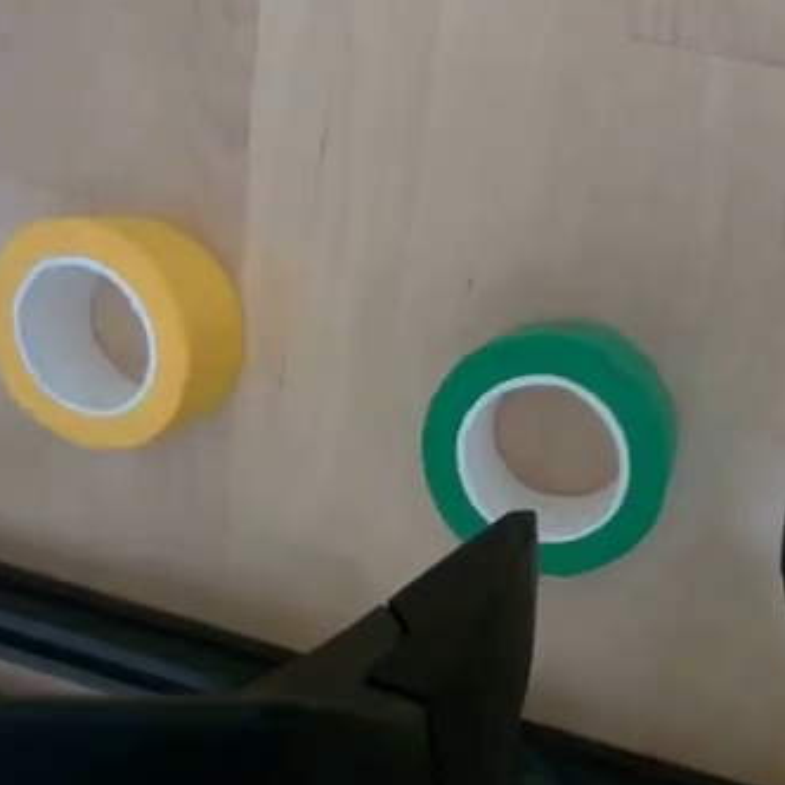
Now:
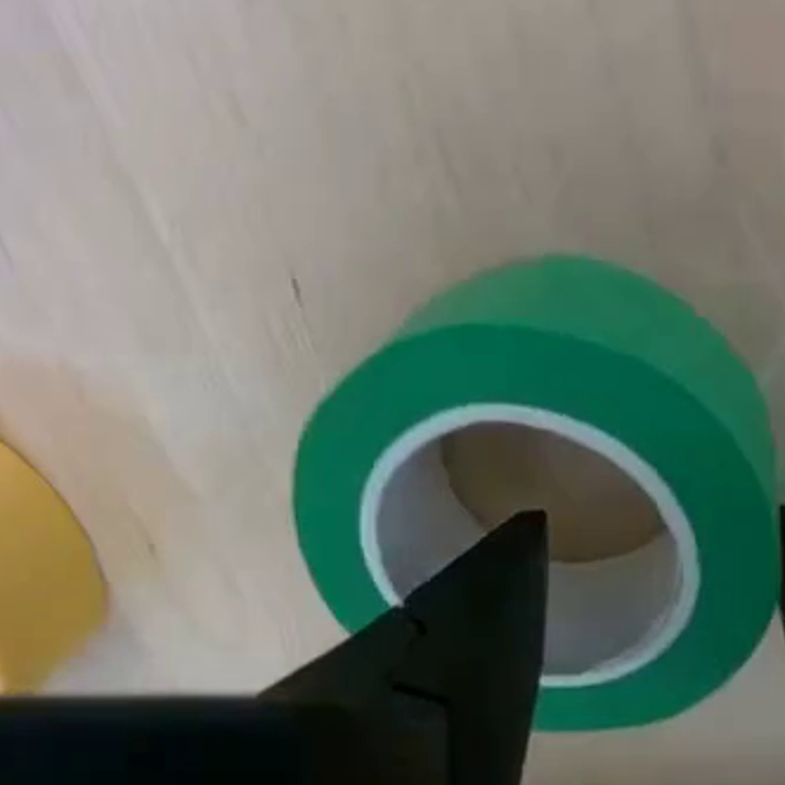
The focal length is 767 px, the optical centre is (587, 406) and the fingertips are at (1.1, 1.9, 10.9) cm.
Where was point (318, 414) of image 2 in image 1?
[463, 361]
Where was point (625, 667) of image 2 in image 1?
[567, 537]
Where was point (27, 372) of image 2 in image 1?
[278, 257]
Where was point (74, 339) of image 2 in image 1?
[320, 258]
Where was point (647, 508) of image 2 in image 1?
[613, 455]
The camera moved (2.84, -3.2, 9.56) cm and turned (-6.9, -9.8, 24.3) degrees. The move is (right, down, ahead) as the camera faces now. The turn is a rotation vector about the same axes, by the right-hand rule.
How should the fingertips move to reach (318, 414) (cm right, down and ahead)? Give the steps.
In image 1: (463, 361)
Lens distortion: small
Without the rotation = (463, 361) rotated by (6.9, 9.8, -24.3) degrees = (564, 299)
Shift in x = 564 - 318 = 246 px
Pixels from centre = 564 - 587 = -23 px
Depth = (focal length * move right - pixels from centre * move ahead) / shift = (767 * 2.84 - (-23) * 9.56) / 246 = (2178.28 - (-219.88)) / 246 = 2398.16 / 246 = 9.7 cm
Right of the camera = (x - centre x) * depth / focal length = (318 - 587) * 9.7 / 767 = -3.4 cm
Down from the camera = (y - centre y) * depth / focal length = (414 - 406) * 9.7 / 767 = 0.1 cm
Offset = (right, down, depth) - fingertips = (-3.4, 0.1, 9.7) - (1.1, 1.9, 10.9) = (-4.5, -1.8, -1.2) cm
Would the fingertips close on that exact spot? no
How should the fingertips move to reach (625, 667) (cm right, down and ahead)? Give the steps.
In image 1: (567, 537)
Lens distortion: small
Without the rotation = (567, 537) rotated by (6.9, 9.8, -24.3) degrees = (731, 416)
Shift in y = 416 - 667 = -251 px
Pixels from centre = 416 - 406 = 10 px
Depth = (focal length * move down - pixels from centre * move ahead) / shift = (767 * (-3.2) - 10 * 9.56) / (-251) = (-2454.4 - 95.6) / (-251) = -2550 / (-251) = 10.2 cm
Right of the camera = (x - centre x) * depth / focal length = (625 - 587) * 10.2 / 767 = 0.5 cm
Down from the camera = (y - centre y) * depth / focal length = (667 - 406) * 10.2 / 767 = 3.5 cm
Offset = (right, down, depth) - fingertips = (0.5, 3.5, 10.2) - (1.1, 1.9, 10.9) = (-0.6, 1.6, -0.7) cm
Would the fingertips close on that exact spot? maybe
